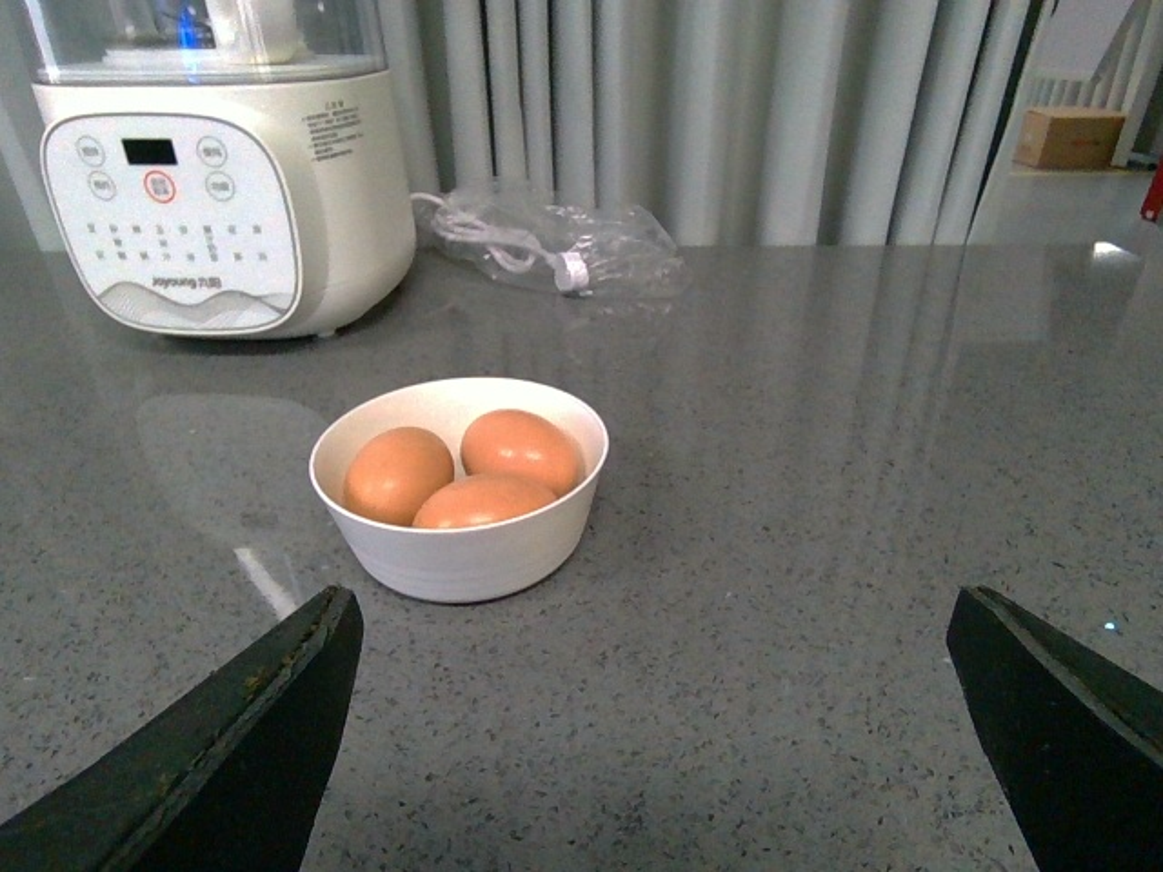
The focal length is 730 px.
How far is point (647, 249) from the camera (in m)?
0.583
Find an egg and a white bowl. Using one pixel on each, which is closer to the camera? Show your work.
Egg: pixel (506, 440), depth ≈ 30.7 cm
White bowl: pixel (475, 564), depth ≈ 25.5 cm
Comparison: 25.5 < 30.7
Closer to the camera: white bowl
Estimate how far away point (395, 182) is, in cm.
52.3
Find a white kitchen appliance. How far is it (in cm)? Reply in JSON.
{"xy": [224, 158], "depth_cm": 40.7}
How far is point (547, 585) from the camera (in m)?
0.286
